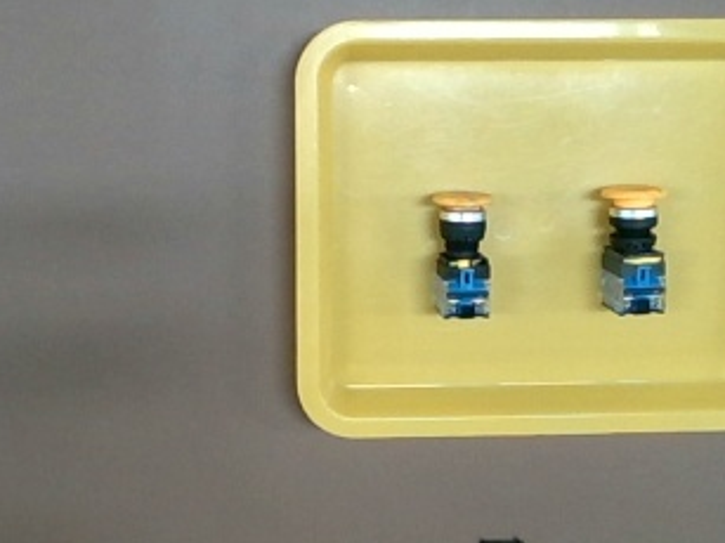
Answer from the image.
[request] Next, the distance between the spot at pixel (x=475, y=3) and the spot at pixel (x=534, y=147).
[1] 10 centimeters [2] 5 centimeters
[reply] 1
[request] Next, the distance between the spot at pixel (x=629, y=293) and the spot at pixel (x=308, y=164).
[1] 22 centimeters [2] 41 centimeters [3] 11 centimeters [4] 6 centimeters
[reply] 1
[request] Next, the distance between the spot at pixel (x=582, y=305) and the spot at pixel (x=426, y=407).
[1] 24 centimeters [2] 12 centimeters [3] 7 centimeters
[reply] 2
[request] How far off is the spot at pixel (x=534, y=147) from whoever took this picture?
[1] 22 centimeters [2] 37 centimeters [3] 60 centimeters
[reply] 3
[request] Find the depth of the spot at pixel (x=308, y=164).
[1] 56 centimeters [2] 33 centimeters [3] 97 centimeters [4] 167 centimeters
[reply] 1
